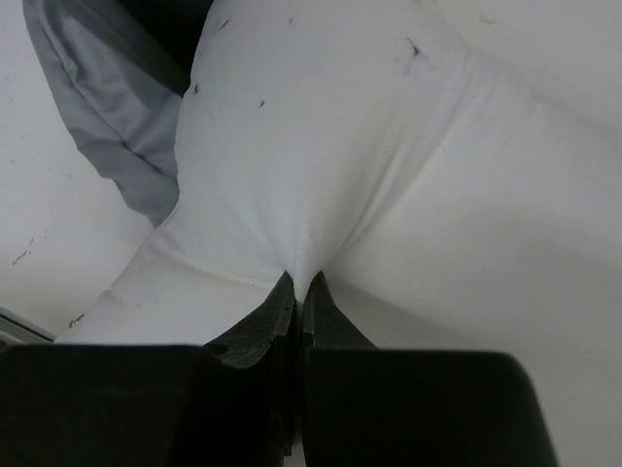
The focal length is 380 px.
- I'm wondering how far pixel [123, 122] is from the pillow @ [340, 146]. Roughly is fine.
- 33 centimetres
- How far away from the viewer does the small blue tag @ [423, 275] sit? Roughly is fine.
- not in frame
